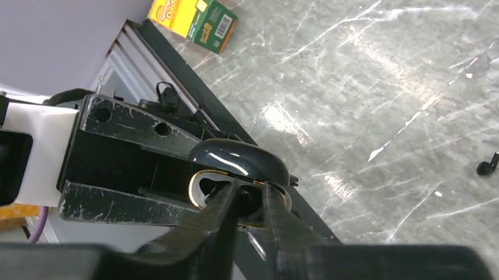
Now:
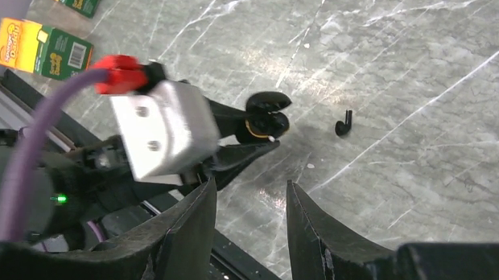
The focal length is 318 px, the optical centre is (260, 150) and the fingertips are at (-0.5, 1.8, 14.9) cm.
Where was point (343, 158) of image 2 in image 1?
[476, 197]
